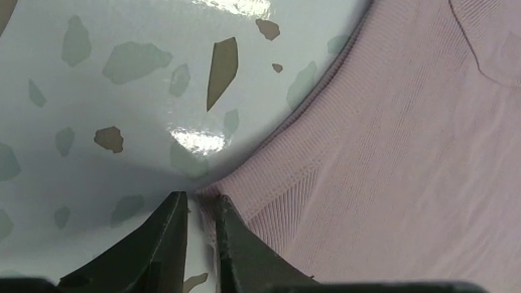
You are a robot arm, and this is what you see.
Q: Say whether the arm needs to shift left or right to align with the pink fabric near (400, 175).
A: right
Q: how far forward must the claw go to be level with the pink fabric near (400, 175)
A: approx. 4.1 centimetres
